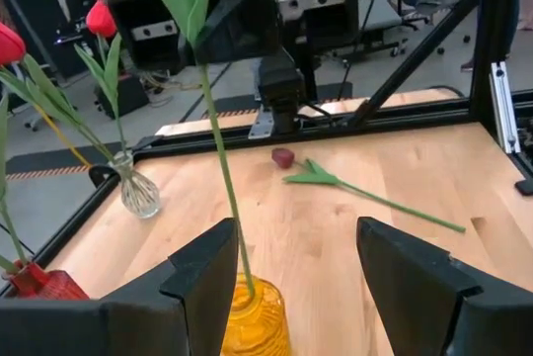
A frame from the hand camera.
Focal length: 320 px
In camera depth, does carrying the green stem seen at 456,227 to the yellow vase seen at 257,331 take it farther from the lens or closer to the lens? closer
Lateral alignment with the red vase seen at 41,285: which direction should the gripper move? left
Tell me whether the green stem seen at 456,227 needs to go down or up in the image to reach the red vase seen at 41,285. down
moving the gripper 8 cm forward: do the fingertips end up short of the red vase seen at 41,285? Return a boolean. True
